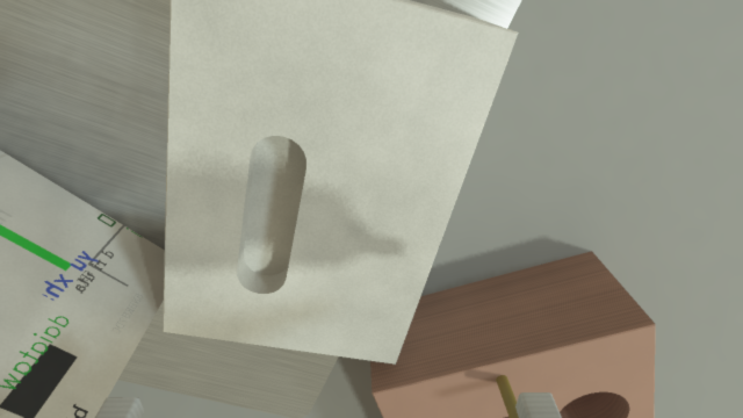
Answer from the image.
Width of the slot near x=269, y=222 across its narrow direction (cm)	2
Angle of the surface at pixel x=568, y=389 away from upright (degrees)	90
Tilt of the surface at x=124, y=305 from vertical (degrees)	0
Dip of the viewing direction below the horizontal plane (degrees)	62
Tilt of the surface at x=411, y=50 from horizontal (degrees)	0
